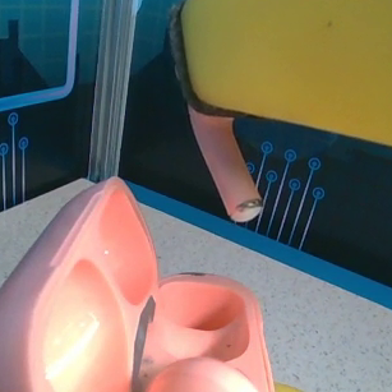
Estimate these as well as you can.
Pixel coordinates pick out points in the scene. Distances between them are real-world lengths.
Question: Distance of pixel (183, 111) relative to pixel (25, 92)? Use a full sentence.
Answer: The distance from pixel (25, 92) to pixel (183, 111) is 23.5 centimetres.

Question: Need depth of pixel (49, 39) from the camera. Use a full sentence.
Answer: Looking through the camera, pixel (49, 39) is about 68.6 centimetres away.

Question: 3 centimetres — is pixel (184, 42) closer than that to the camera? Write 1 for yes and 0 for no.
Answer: 0

